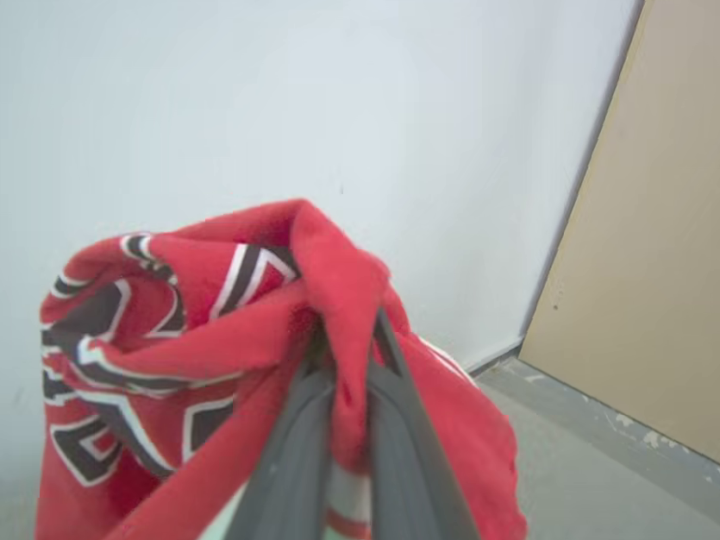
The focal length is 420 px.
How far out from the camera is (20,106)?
1.069 feet

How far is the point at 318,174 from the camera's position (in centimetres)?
56.0

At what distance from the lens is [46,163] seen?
13.81 inches

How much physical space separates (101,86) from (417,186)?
47.5cm

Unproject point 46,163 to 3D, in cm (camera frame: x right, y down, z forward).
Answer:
(-27.0, -9.2, 35.1)

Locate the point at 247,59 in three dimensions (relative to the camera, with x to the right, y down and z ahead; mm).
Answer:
(-117, -216, 441)

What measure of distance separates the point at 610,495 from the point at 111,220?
0.584 meters

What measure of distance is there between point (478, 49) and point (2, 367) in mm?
764

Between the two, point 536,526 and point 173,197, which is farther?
point 173,197

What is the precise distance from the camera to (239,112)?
1.505 feet

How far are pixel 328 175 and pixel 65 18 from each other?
31.7 centimetres

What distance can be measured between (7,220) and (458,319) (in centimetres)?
85.7

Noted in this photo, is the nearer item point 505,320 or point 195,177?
point 195,177

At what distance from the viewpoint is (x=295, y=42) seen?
46.7 centimetres

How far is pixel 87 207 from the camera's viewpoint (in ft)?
1.261

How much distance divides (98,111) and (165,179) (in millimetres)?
84

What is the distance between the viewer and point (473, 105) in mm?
740

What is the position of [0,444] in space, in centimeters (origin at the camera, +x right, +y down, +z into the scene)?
(-36.2, 17.5, 38.3)

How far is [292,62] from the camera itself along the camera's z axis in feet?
1.561

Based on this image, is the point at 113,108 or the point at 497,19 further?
the point at 497,19

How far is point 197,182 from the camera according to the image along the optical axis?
1.482 feet

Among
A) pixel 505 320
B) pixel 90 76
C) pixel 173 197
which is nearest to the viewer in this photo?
pixel 90 76

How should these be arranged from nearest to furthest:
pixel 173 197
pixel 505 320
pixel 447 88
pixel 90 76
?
pixel 90 76 < pixel 173 197 < pixel 447 88 < pixel 505 320
